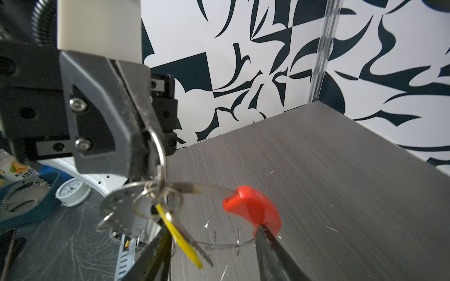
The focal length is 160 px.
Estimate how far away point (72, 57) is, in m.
0.08
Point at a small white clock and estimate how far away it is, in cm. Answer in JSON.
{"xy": [74, 190], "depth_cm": 53.0}
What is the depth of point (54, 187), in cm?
53.0
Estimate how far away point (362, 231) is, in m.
0.34
